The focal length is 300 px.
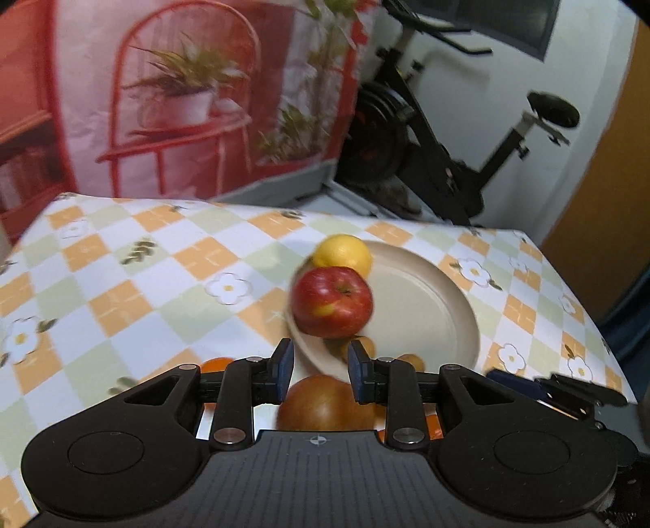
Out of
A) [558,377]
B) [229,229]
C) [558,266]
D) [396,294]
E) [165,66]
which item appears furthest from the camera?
[558,266]

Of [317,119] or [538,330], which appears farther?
[317,119]

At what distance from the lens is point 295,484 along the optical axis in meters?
0.047

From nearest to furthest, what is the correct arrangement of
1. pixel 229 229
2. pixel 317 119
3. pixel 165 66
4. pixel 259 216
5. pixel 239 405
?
pixel 239 405
pixel 229 229
pixel 259 216
pixel 165 66
pixel 317 119

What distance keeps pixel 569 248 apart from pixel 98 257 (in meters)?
1.037

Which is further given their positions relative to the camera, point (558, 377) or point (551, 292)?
point (551, 292)

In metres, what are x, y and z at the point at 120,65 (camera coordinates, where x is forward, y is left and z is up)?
(0.418, 0.422, 0.445)

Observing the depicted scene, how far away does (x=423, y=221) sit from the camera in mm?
1421

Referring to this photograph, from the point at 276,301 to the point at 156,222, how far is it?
20.1cm

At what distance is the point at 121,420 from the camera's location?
58 millimetres

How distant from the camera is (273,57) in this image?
0.711 m

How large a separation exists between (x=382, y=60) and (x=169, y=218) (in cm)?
114.5

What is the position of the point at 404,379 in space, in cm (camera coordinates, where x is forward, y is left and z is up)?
(9.1, -2.8, -3.4)

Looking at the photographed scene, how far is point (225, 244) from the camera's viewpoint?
0.345m

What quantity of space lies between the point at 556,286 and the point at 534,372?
0.236 meters

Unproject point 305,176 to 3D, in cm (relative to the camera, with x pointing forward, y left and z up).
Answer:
(120.2, 5.9, 40.9)

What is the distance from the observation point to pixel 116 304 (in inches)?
9.96

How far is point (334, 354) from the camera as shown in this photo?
25.9 cm

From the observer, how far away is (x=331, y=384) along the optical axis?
0.185 m

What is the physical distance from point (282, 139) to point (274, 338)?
88.3 centimetres

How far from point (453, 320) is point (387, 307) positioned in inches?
3.03

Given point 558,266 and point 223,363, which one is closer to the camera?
point 223,363

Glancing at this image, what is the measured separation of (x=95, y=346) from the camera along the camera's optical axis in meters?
0.216
